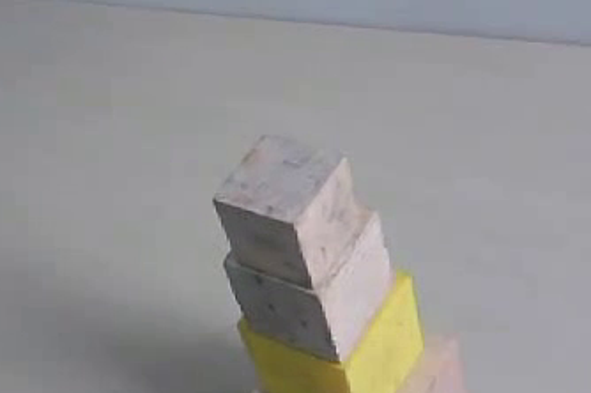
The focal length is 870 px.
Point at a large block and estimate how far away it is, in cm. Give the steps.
Position in the image: (322, 321)
Edges: (247, 318), (391, 276)
Size in the image = sqrt((391 - 247)**2 + (318 - 276)**2) = 150 px
Physical size ~ 6.6 cm
Distance = focal length * physical size / size in the image = 870 * 6.6 / 150 = 38.3 cm
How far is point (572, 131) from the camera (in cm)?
61.4
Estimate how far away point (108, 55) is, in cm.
85.0
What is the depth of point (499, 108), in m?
0.650
